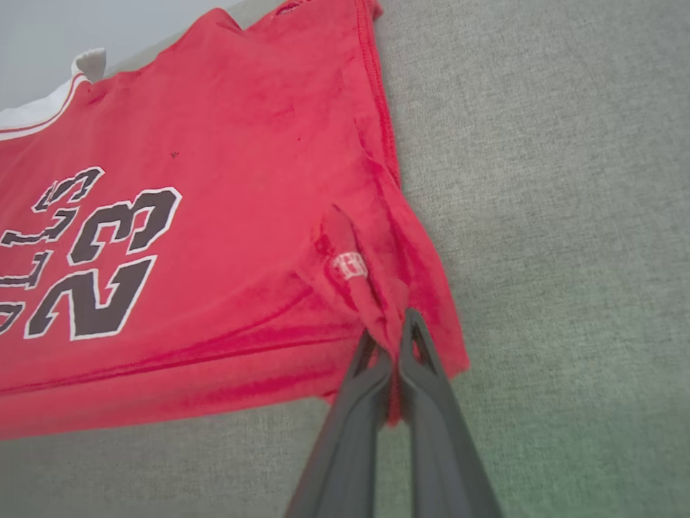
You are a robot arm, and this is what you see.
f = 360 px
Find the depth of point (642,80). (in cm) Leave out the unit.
14.2
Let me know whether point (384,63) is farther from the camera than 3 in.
Yes.
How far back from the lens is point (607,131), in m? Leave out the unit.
0.140
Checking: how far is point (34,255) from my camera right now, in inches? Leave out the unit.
9.7
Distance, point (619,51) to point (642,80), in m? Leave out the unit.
0.021
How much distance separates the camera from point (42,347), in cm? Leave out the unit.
19.7
